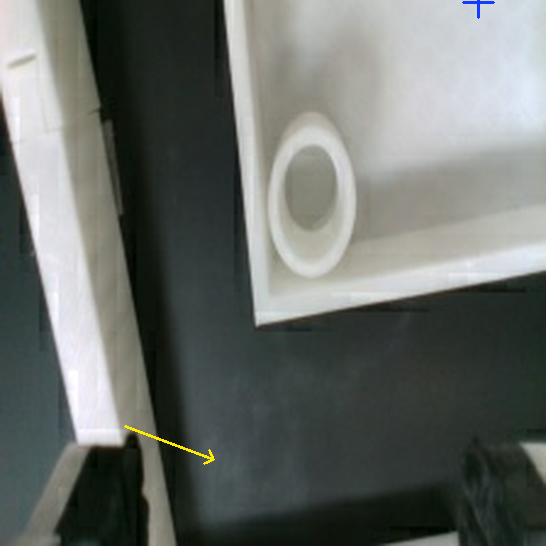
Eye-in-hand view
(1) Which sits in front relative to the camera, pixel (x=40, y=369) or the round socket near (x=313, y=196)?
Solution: the round socket near (x=313, y=196)
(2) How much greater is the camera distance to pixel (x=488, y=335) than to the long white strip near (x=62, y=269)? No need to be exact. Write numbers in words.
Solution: two centimetres
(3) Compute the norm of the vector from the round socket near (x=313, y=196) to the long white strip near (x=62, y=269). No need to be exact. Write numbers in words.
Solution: eleven centimetres
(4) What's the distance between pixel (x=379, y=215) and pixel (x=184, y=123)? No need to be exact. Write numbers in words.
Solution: nine centimetres
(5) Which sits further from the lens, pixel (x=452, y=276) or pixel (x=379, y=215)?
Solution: pixel (x=379, y=215)
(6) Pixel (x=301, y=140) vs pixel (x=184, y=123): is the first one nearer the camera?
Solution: yep
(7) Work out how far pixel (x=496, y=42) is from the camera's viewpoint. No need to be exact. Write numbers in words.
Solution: sixteen centimetres
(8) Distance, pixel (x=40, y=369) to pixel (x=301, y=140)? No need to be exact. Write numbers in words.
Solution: fifteen centimetres
